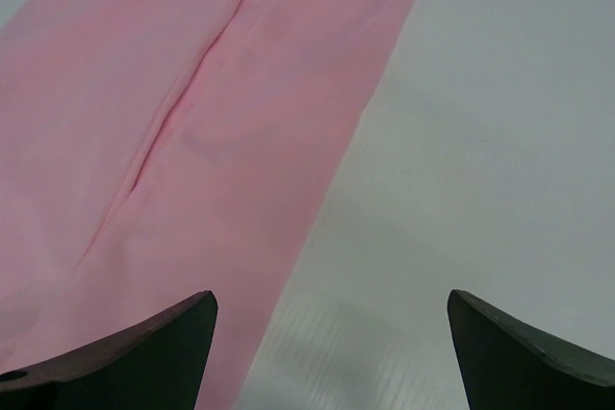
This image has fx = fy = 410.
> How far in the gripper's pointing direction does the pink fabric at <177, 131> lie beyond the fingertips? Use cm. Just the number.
13.4
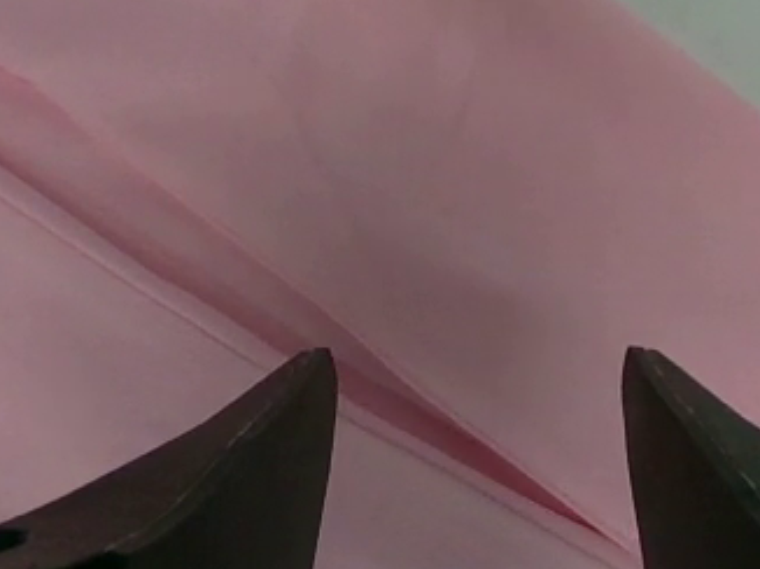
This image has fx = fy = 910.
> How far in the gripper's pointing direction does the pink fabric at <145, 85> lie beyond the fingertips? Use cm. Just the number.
7.6
